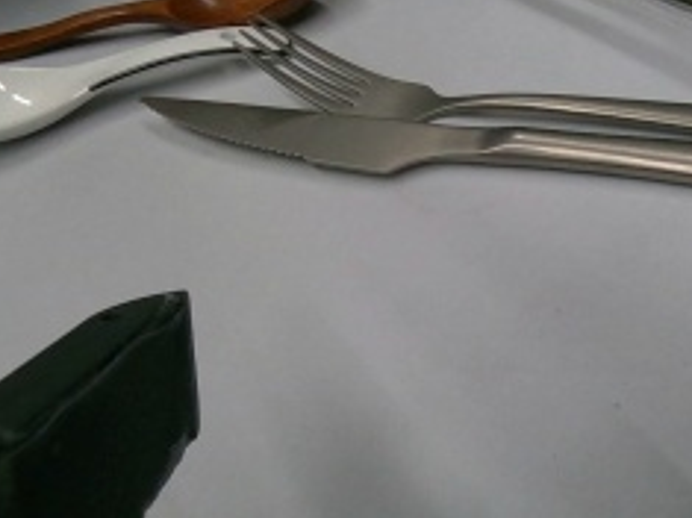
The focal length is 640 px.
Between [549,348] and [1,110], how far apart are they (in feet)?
0.663

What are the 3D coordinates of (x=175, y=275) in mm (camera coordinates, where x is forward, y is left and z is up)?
(178, 44, -4)

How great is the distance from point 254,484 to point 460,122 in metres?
0.114

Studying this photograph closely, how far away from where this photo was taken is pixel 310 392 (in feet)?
0.467

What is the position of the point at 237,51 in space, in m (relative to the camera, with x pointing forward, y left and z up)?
(0.229, 0.037, 0.072)

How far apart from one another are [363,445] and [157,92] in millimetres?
163

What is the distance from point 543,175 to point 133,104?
0.149m

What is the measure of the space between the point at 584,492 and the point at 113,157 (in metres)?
0.178

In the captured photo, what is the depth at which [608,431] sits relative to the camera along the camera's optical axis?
11.8 centimetres

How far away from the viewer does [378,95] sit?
0.657 feet

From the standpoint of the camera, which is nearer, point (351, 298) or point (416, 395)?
point (416, 395)

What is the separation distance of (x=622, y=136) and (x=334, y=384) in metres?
0.098

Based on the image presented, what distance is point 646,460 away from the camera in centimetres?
11.3

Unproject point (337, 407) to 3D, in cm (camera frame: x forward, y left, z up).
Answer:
(13.8, 0.1, -3.2)

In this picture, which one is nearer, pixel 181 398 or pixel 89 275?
pixel 181 398

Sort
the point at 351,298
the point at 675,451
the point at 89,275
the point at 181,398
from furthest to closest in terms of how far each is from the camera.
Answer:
the point at 89,275
the point at 351,298
the point at 675,451
the point at 181,398

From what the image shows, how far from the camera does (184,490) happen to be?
0.445 feet

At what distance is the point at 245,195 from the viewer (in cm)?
19.1

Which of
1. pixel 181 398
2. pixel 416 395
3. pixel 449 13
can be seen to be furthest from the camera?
pixel 449 13

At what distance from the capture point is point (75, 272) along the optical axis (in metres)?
0.188

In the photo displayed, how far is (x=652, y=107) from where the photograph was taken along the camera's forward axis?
164mm

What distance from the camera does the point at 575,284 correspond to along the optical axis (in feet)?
0.464

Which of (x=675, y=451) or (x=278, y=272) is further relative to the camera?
(x=278, y=272)
